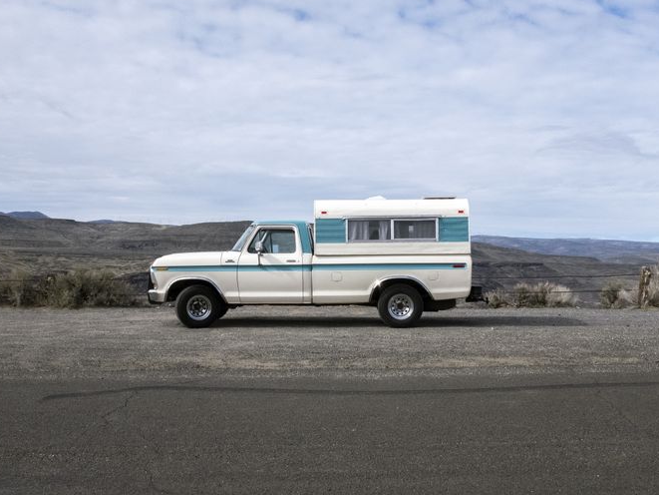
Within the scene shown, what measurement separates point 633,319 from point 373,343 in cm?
732

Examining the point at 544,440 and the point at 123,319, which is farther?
the point at 123,319

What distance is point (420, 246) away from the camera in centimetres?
1378

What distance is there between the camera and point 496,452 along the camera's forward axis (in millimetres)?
5725

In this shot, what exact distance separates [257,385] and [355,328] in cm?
564

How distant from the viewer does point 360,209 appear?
45.3 ft

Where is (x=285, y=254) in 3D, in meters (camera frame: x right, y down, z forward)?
(-0.83, 0.14, 13.86)

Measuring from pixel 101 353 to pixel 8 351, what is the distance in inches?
54.7

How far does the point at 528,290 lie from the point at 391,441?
16.3 metres

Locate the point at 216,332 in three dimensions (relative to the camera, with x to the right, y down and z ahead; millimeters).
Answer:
(-1986, 1503, 12832)

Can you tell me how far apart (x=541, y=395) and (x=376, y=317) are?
828cm

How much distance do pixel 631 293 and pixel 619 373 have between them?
1438 cm

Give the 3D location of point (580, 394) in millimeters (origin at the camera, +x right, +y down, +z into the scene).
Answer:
(2575, 1508, 7502)

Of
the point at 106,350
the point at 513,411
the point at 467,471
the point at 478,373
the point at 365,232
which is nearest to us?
the point at 467,471

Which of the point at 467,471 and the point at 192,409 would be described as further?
the point at 192,409

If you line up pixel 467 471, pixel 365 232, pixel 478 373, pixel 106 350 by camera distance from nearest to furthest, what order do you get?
pixel 467 471
pixel 478 373
pixel 106 350
pixel 365 232

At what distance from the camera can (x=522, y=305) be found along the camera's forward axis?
20669 millimetres

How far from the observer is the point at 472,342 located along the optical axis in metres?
11.2

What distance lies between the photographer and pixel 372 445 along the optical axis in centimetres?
594

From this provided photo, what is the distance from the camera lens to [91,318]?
15950mm

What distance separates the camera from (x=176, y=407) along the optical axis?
7083 millimetres

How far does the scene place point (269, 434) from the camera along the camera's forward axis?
6.20m

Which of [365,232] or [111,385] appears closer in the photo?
[111,385]
